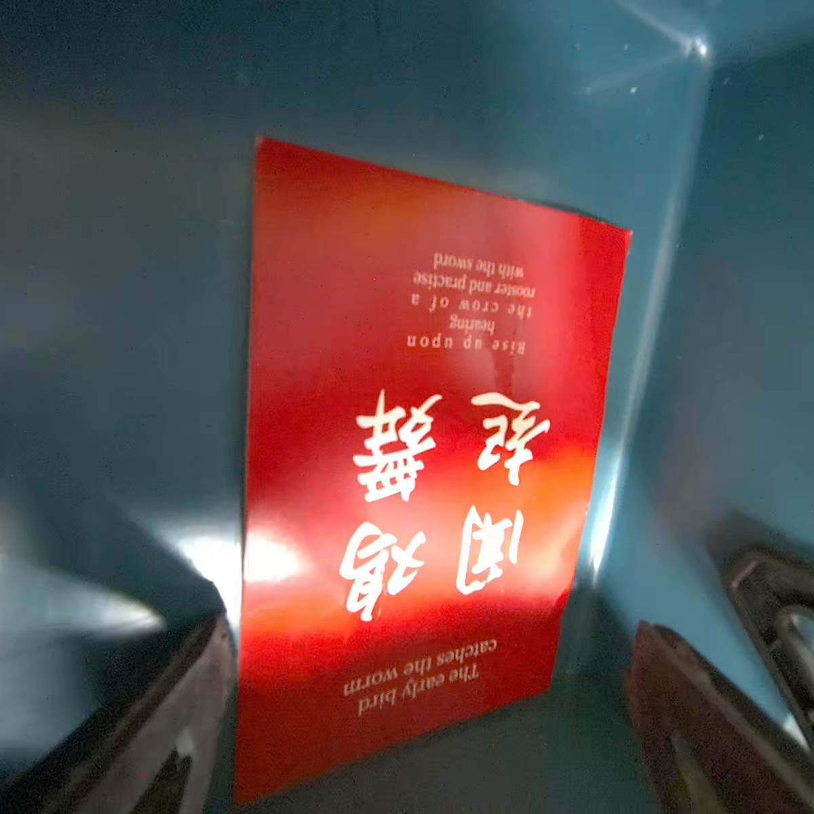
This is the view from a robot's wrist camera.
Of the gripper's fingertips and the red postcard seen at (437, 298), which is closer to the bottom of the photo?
the gripper's fingertips
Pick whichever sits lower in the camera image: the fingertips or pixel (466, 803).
pixel (466, 803)
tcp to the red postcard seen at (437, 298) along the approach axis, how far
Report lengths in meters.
0.035
